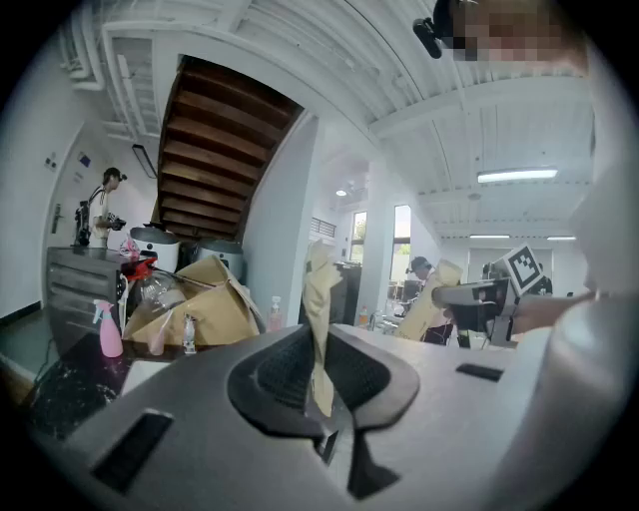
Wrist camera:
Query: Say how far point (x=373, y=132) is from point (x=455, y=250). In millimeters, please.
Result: About 5678 mm.
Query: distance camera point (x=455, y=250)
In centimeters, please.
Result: About 454.9 cm.
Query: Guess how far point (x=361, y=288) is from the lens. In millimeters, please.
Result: About 1629 mm.
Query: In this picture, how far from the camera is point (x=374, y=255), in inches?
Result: About 61.8 in.
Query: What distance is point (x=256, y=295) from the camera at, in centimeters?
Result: About 161.2 cm.
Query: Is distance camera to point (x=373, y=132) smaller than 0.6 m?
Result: No.
